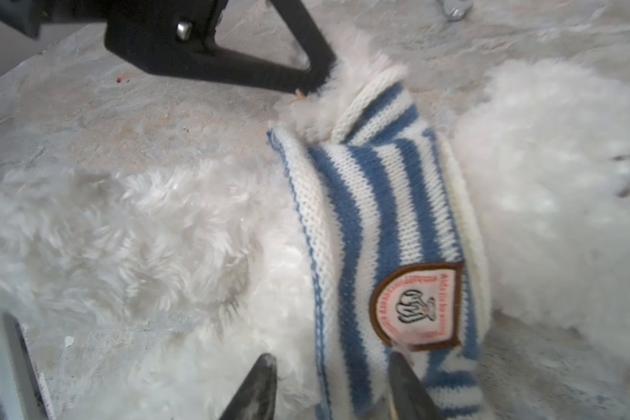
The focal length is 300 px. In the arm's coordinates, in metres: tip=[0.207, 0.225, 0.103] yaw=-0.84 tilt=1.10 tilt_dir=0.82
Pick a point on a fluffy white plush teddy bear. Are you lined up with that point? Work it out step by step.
Fluffy white plush teddy bear: at (598, 184)
Going straight down, the gripper lands at: (326, 376)
Error right in the picture: about 0.105 m
Error up in the picture: about 0.054 m
Picture right, in the arm's axes = (cos(yaw), sin(yaw)) = (cos(-0.84), sin(-0.84)) = (0.667, -0.745)
Picture up, in the arm's axes = (-sin(yaw), cos(yaw)) = (0.745, 0.667)
Move = error right * picture right + error up * picture up = 0.105 * (0.667, -0.745) + 0.054 * (0.745, 0.667) = (0.110, -0.042) m
Target = tip + move = (0.207, 0.225) + (0.110, -0.042) = (0.317, 0.183) m
Length of the move = sqrt(0.110^2 + (-0.042)^2) = 0.118 m
Lined up (within 0.02 m)? 0.118 >= 0.02, so no
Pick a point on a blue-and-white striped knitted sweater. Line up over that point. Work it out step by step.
Blue-and-white striped knitted sweater: at (371, 190)
Going straight down, the gripper lands at: (326, 376)
Error right in the picture: about 0.022 m
Error up in the picture: about 0.056 m
Picture right, in the arm's axes = (cos(yaw), sin(yaw)) = (cos(-0.84), sin(-0.84)) = (0.667, -0.745)
Picture up, in the arm's axes = (-sin(yaw), cos(yaw)) = (0.745, 0.667)
Move = error right * picture right + error up * picture up = 0.022 * (0.667, -0.745) + 0.056 * (0.745, 0.667) = (0.056, 0.021) m
Target = tip + move = (0.207, 0.225) + (0.056, 0.021) = (0.263, 0.246) m
Length of the move = sqrt(0.056^2 + 0.021^2) = 0.060 m
Lined up to begin with (within 0.02 m)? 0.060 >= 0.02, so no
